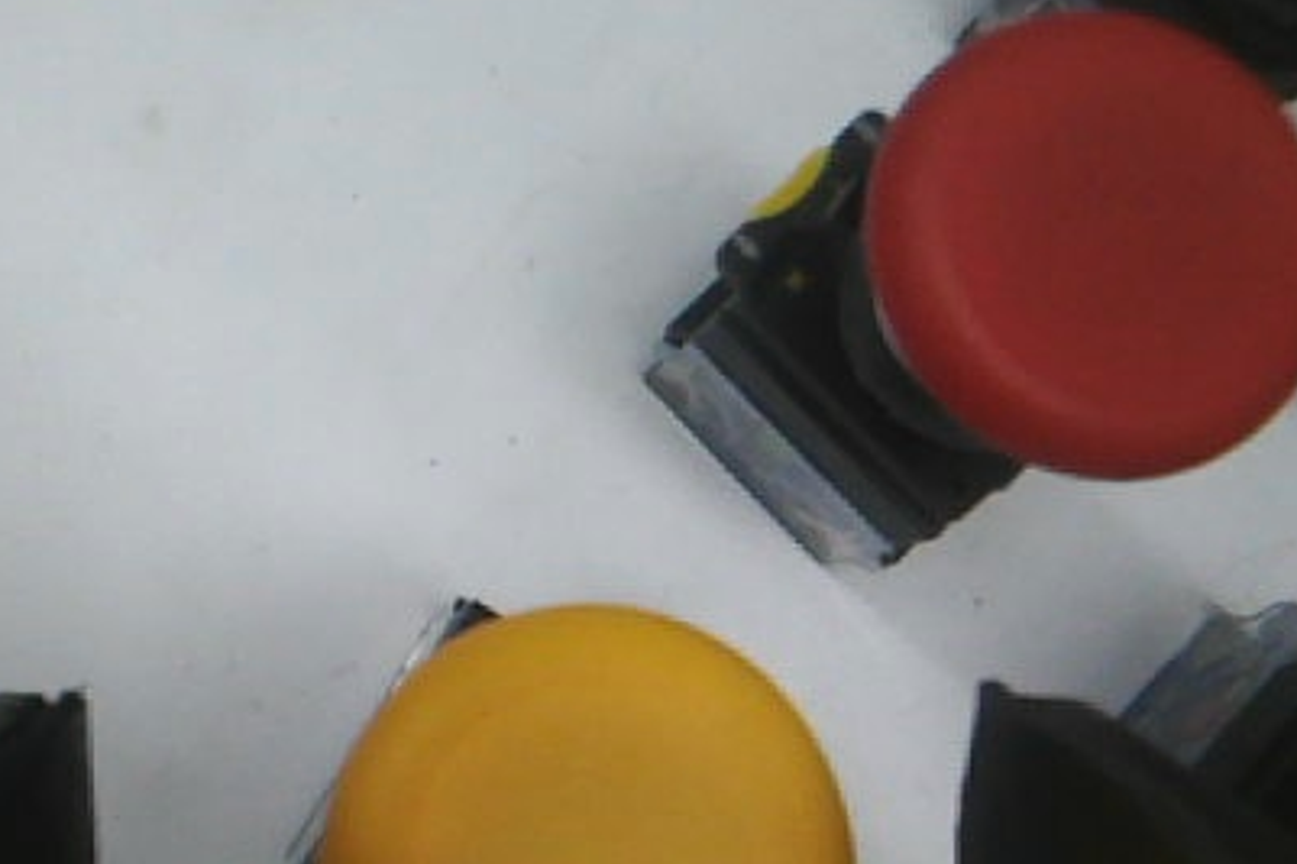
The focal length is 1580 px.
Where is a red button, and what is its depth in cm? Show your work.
Pixel: (1098, 215)
Endpoints: (933, 75), (1272, 413)
Apparent size = √((1272 − 933)² + (413 − 75)²) = 479 px
Physical size ≈ 3.8 cm
Depth = focal length × physical size ÷ apparent size = 1580 × 3.8 ÷ 479 = 12.5 cm
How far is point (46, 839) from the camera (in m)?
0.11
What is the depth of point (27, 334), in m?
0.18
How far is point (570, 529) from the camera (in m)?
0.19
